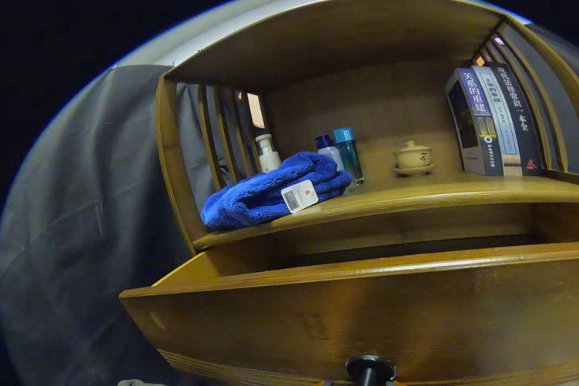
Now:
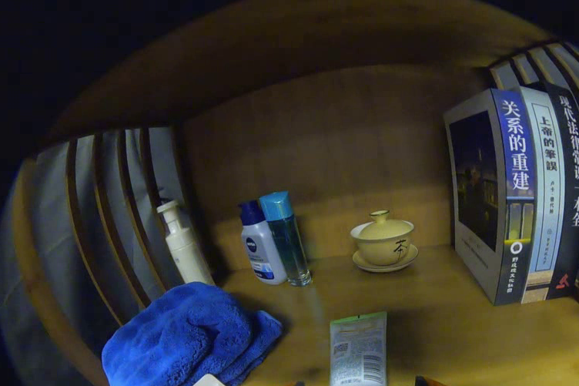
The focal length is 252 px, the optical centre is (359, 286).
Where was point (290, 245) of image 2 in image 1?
[352, 158]
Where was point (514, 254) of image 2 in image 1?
[488, 143]
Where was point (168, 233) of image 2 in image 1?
[261, 154]
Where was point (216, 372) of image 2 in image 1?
[313, 181]
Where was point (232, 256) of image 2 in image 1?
hidden
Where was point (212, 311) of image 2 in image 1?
[316, 155]
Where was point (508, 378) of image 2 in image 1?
[490, 184]
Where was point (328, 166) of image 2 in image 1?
[374, 120]
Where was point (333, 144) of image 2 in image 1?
[376, 107]
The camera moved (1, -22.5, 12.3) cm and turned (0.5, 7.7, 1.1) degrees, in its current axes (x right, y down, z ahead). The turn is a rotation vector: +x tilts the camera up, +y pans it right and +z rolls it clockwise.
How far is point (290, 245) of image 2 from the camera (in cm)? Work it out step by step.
Same point in image 1: (352, 158)
Lens distortion: too large to triangulate
Estimated depth ≈ 31.5 cm
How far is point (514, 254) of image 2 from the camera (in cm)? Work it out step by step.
Same point in image 1: (488, 143)
Lens distortion: too large to triangulate
Estimated depth ≈ 20.3 cm
